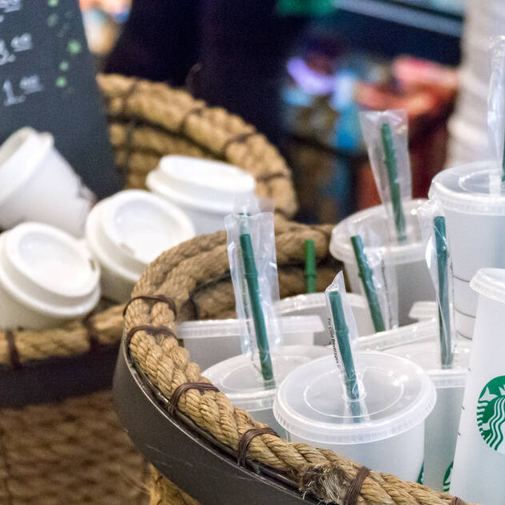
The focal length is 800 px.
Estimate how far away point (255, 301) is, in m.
0.758
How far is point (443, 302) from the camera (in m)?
0.727
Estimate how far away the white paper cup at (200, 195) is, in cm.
122.2
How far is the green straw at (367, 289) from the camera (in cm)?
84.0
